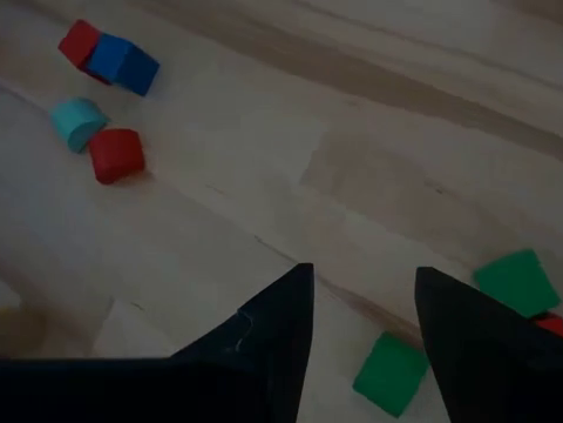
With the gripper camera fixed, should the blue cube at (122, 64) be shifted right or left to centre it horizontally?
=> Right
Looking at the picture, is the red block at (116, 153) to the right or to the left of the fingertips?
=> Left
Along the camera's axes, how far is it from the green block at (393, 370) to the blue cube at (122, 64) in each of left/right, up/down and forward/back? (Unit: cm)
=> Left: 18.5 centimeters, up: 19.3 centimeters, forward: 6.4 centimeters
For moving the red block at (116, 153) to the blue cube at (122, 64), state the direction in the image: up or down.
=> Up
